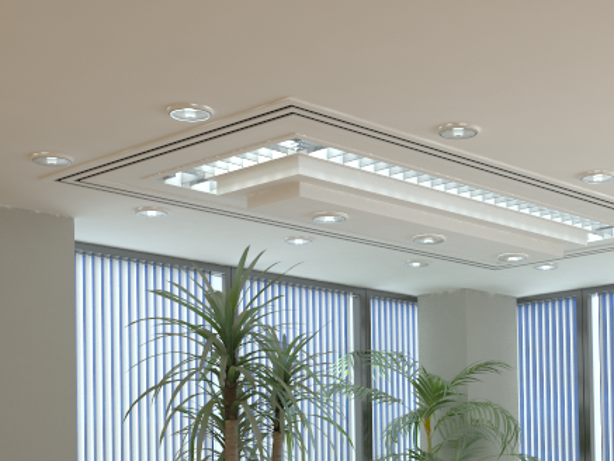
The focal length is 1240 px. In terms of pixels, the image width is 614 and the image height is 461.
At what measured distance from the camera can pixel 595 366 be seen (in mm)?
11555

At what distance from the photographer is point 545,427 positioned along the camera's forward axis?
11861mm

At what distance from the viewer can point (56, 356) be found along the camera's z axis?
334 inches

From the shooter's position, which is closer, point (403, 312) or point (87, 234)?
point (87, 234)

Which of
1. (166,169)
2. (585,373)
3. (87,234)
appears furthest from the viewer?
(585,373)

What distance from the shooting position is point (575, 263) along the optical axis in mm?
10427

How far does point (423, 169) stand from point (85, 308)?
3.37 m

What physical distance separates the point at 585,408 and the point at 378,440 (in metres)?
1.98

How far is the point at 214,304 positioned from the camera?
4.48 metres

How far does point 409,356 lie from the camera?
39.9ft

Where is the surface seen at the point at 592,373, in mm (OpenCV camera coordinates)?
(2688, 1315, 11508)

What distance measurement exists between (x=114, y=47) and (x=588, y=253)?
5.40 metres

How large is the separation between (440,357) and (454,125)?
17.9ft

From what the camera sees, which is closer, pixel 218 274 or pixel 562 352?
pixel 218 274

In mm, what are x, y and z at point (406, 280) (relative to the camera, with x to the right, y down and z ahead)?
(895, 441, 11229)

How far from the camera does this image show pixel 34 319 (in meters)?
8.42

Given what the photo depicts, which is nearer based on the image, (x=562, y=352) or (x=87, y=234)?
(x=87, y=234)

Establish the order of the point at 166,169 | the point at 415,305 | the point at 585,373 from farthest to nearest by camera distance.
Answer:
the point at 415,305 > the point at 585,373 > the point at 166,169

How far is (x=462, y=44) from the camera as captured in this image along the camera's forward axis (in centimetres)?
548

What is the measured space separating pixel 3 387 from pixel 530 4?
15.1ft

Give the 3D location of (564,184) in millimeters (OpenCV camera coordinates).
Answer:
(1597, -288, 7766)

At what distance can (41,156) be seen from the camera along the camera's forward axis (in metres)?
7.20

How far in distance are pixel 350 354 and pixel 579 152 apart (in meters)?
4.84
